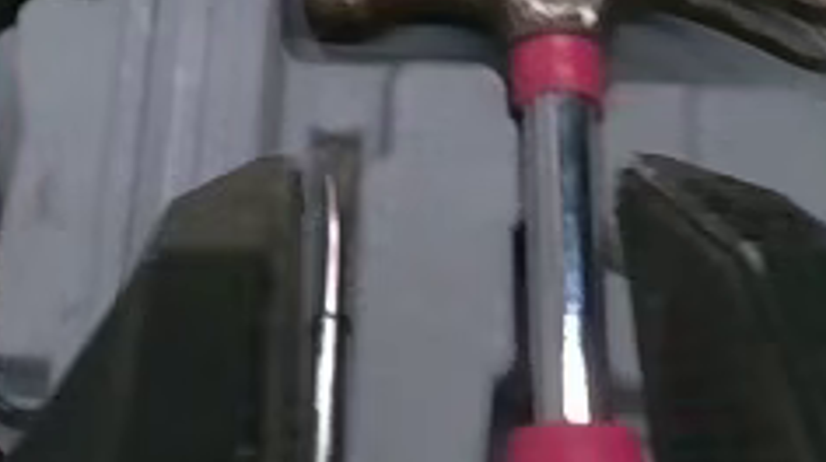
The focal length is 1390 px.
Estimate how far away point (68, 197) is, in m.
0.176
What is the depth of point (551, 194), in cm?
17.8
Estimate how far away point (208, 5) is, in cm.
18.8
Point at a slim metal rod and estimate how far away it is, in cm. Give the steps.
Location: (568, 369)
Edges: (558, 92), (569, 421)
Apparent size = √((569 - 558)² + (421 - 92)²) = 329 px
Real size ≈ 4.3 cm
Depth = focal length × real size / apparent size = 1390 × 4.3 / 329 = 18.2 cm
